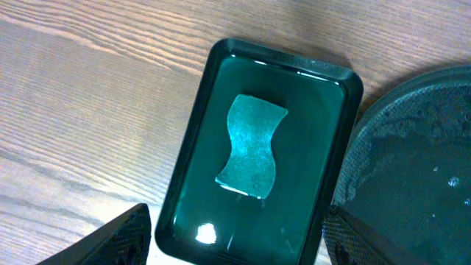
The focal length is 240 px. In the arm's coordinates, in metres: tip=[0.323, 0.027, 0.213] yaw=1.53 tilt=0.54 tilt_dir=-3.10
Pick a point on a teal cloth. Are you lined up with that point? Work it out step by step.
Teal cloth: at (246, 177)
Spot straight below the gripper: (244, 174)
Error right in the picture ≈ 0.002 m
Error up in the picture ≈ -0.003 m
Picture right, in the arm's axes = (cos(yaw), sin(yaw)) = (cos(1.53), sin(1.53)) = (0.041, 0.999)
Picture up, in the arm's axes = (-sin(yaw), cos(yaw)) = (-0.999, 0.041)
Move = error right × picture right + error up × picture up = 0.002 × (0.041, 0.999) + (-0.003) × (-0.999, 0.041) = (0.003, 0.002) m
New position = tip + move = (0.323, 0.027) + (0.003, 0.002) = (0.326, 0.029) m
Distance to move = √(0.003² + 0.002²) = 0.004 m
Lined up (within 0.02 m)? 0.004 < 0.02, so yes
